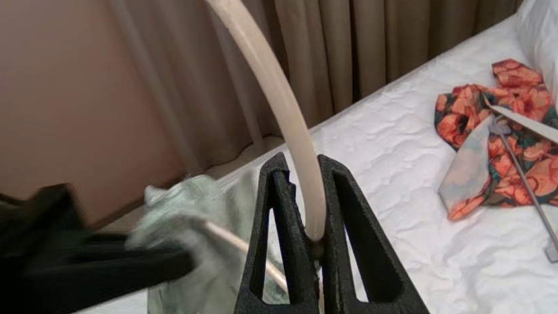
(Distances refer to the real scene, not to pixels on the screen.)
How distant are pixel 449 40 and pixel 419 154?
1.18 meters

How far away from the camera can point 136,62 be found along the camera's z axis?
165.9cm

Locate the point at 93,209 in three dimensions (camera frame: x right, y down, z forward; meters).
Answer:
(-0.826, 0.235, 1.891)

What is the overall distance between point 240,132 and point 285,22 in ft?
1.86

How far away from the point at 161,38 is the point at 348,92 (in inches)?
32.14

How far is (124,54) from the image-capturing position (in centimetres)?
164.0

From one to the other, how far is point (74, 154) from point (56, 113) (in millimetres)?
196

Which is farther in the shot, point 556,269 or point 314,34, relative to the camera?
point 314,34

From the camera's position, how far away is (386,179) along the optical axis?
97.8 cm

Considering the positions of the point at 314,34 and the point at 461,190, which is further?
the point at 314,34

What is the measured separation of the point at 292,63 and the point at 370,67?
34.5 centimetres

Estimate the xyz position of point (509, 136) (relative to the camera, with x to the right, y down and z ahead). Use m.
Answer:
(0.510, -0.044, 0.963)

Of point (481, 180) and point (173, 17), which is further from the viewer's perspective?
point (173, 17)

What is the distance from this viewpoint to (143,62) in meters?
1.64

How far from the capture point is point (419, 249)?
83.6cm

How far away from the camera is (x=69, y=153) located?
1.71m

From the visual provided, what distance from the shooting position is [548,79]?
100.0 centimetres

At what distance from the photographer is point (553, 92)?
3.184 feet

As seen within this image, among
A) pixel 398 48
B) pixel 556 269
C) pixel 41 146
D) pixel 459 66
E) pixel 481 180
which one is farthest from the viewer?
pixel 398 48

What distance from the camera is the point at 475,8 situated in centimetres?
196.6

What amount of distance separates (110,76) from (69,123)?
239 mm

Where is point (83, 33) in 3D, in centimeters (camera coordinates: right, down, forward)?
(-68.6, -42.9, 152.6)

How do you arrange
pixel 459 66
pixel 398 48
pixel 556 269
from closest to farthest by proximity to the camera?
pixel 556 269, pixel 459 66, pixel 398 48
